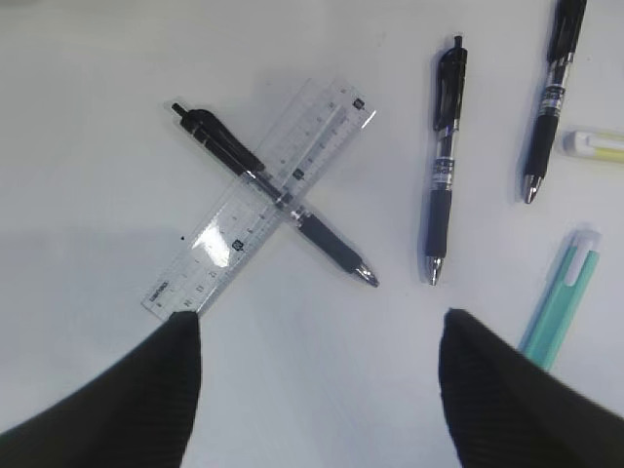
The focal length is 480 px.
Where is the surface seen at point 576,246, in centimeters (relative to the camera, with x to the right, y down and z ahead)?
(15.5, 1.7, 28.5)

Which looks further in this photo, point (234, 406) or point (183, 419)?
point (234, 406)

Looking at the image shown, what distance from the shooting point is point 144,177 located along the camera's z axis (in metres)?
0.258

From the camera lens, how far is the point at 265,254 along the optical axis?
263 mm

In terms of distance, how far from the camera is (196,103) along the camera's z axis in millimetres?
265

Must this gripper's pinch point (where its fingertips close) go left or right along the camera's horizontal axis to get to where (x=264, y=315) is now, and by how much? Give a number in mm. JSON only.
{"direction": "left", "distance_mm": 28}

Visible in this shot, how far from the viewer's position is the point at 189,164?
0.261 metres

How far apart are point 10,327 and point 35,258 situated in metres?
0.036

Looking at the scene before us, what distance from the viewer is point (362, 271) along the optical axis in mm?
264

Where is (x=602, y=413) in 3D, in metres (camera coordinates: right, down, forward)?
(0.045, 0.031, 0.076)

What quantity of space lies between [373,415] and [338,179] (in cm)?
13.2

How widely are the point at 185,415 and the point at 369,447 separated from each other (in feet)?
0.606

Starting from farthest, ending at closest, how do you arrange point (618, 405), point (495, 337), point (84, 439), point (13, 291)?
point (618, 405) → point (13, 291) → point (495, 337) → point (84, 439)

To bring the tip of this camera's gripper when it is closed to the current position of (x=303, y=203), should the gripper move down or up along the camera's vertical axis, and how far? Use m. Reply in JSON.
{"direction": "up", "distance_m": 0.040}

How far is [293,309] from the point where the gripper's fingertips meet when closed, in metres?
0.144

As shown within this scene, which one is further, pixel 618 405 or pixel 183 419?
pixel 618 405

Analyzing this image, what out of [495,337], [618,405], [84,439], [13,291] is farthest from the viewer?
[618,405]

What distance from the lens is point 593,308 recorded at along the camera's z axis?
0.947 feet

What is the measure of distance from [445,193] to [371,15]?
114mm

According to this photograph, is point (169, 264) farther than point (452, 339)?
Yes

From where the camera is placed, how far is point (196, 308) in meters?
0.254

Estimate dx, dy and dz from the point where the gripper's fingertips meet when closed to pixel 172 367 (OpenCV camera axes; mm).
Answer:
(-31, -1, -23)

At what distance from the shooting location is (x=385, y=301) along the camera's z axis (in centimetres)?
27.1

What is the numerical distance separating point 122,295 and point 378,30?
0.207 metres

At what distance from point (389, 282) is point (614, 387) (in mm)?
151

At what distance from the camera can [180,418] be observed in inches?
4.10

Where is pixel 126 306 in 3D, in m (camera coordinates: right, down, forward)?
(-0.097, 0.046, 0.251)
